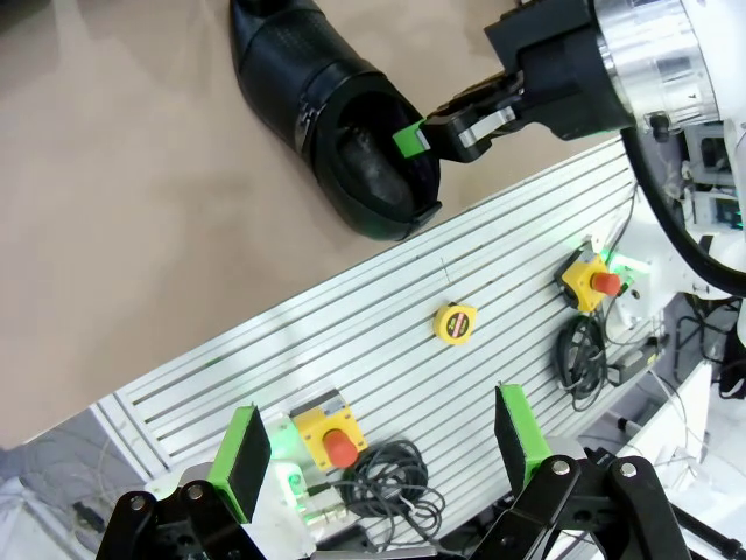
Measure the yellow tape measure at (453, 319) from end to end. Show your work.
True span ~ 6.1 cm
Endpoints: (449, 344), (457, 303)
Span in the image = sqrt((457 - 449)**2 + (344 - 303)**2) = 42 px
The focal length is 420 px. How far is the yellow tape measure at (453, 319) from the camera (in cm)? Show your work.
Distance from the camera = focal length * true span / span in the image = 420 * 6.1 / 42 = 61.0 cm
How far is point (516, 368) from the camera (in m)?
0.703
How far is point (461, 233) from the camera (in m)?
0.606
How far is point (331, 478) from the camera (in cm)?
58.5
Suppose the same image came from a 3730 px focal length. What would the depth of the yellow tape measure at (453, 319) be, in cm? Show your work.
Distance from the camera = focal length * true span / span in the image = 3730 * 6.1 / 42 = 541.7 cm
